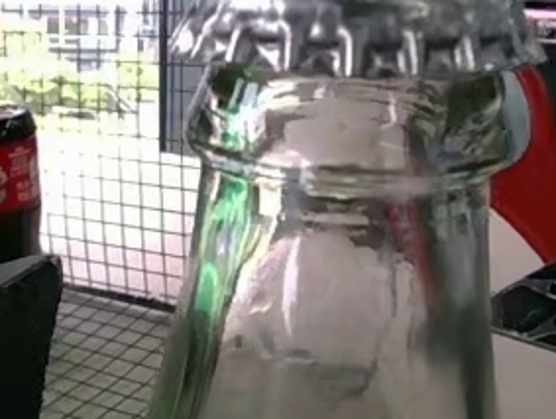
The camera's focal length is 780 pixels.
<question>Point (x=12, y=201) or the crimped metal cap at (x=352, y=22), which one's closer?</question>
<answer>That would be the crimped metal cap at (x=352, y=22).</answer>
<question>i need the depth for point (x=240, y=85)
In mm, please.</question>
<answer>That's 88 mm.</answer>
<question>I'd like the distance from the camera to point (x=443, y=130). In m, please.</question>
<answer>Roughly 0.086 m.</answer>
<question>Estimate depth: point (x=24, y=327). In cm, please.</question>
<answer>Depth: 8.6 cm.</answer>
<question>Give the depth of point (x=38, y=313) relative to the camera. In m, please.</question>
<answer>Depth: 0.091 m.</answer>
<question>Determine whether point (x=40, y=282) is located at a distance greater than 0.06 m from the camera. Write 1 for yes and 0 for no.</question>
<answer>1</answer>
